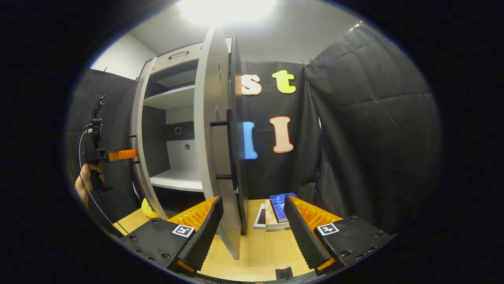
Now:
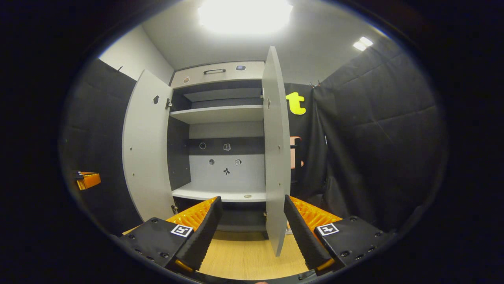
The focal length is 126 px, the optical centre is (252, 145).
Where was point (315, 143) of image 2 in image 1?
[307, 125]
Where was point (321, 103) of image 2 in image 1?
[313, 81]
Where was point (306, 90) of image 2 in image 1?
[297, 68]
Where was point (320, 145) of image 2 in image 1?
[313, 127]
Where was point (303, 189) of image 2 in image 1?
[294, 177]
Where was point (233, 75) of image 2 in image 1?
[195, 55]
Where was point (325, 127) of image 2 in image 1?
[318, 107]
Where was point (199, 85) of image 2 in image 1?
[165, 69]
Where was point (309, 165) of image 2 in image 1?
[300, 150]
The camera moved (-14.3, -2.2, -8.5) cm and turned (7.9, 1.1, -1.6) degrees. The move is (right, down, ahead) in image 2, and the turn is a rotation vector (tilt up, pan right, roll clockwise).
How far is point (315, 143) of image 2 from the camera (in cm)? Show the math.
In image 1: (307, 125)
Lens distortion: too large to triangulate
Depth ≈ 104.6 cm
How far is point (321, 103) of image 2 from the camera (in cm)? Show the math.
In image 1: (313, 81)
Lens distortion: too large to triangulate
Depth ≈ 99.6 cm
